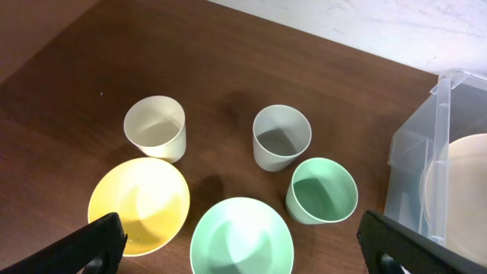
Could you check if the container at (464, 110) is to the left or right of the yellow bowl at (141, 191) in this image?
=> Right.
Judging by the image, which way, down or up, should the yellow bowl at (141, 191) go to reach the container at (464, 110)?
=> Up.
